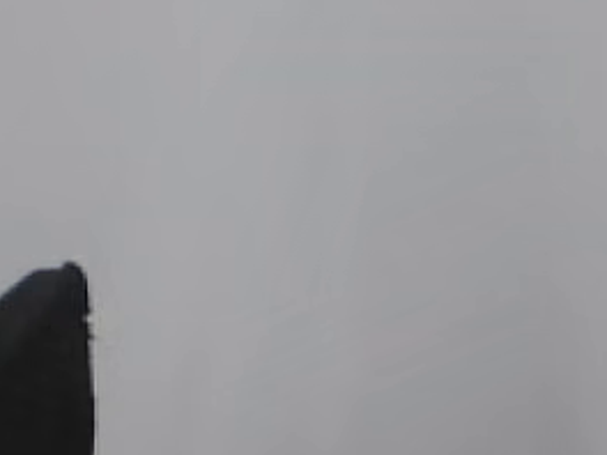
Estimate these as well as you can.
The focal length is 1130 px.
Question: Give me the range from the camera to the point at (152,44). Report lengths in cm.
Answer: 42.8

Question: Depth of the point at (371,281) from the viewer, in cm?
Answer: 37.4

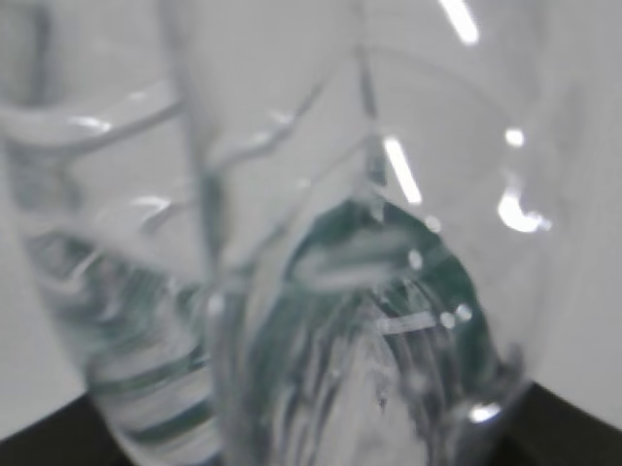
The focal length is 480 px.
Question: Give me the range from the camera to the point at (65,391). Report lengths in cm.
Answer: 27.3

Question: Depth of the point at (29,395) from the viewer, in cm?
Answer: 24.9

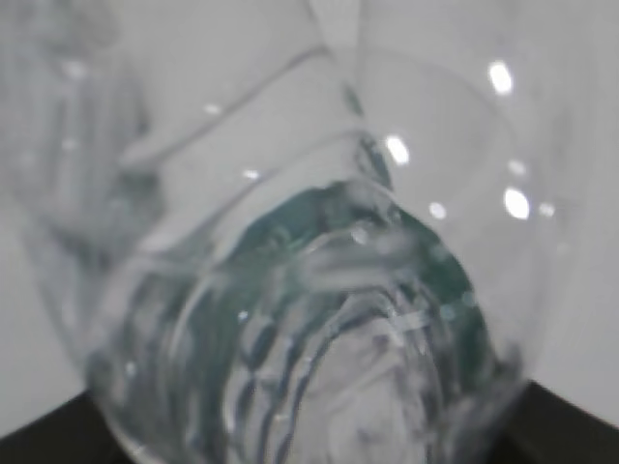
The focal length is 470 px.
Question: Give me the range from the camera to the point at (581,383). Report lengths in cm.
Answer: 35.3

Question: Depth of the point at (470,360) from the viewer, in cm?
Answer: 8.8

